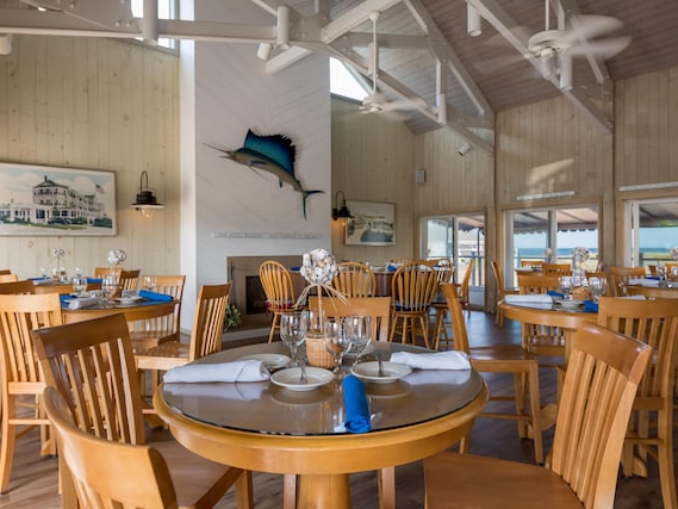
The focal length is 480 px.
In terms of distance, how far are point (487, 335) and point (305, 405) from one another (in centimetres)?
580

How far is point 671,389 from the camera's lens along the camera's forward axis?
2144 mm

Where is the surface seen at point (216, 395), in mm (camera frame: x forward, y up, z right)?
(1297, -378, -330)

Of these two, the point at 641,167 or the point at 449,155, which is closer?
the point at 641,167

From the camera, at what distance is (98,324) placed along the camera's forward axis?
156 centimetres

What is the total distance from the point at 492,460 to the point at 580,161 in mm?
7244

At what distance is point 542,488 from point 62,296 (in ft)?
11.5

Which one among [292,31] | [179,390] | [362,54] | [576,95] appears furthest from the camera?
[362,54]

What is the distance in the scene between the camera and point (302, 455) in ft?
3.32

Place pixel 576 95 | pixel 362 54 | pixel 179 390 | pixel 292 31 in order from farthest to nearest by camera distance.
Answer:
pixel 362 54 → pixel 576 95 → pixel 292 31 → pixel 179 390

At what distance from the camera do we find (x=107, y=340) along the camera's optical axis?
160 centimetres

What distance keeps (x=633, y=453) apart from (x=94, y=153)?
21.4ft

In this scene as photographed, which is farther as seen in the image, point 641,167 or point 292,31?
point 641,167

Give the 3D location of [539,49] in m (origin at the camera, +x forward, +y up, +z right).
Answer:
(3.91, 1.68, 1.64)

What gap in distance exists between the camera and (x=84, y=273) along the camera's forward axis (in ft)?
20.1

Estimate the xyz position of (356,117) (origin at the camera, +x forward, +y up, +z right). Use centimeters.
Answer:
(936, 267, 35)

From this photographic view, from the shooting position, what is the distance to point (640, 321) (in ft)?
6.92

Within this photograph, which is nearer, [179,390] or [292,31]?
[179,390]

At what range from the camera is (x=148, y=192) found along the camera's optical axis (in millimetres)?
6368

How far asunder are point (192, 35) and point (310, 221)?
335 cm

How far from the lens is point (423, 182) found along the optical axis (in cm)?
1009

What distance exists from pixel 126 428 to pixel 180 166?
5.87 m

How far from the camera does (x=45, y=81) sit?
5935 millimetres
